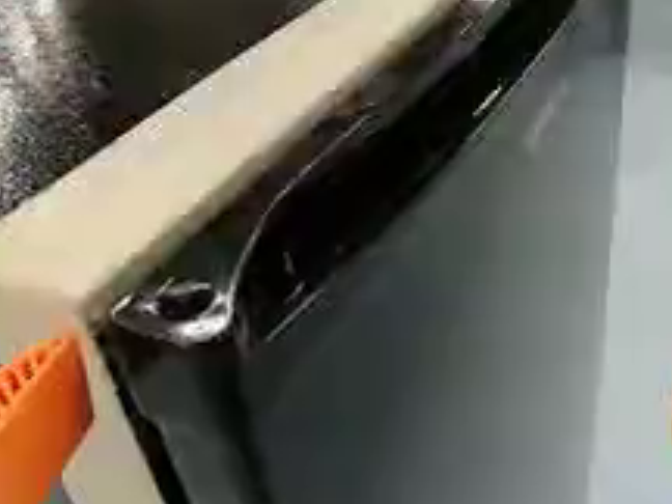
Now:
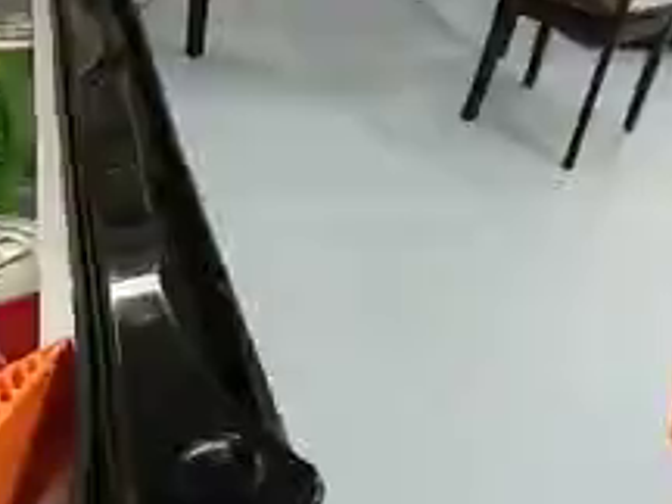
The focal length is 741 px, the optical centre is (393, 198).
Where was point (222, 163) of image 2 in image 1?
hidden
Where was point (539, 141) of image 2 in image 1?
out of view
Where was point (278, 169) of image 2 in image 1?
hidden
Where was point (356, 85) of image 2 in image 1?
[665, 46]
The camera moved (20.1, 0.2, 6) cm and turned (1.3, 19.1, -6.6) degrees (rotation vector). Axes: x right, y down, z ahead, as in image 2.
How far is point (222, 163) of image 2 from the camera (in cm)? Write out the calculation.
In image 1: hidden, so can't triangulate
Depth by eye ~ 176.7 cm
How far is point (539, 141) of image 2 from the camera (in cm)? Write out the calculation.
In image 1: out of view, so can't triangulate
Depth by eye ~ 218.0 cm
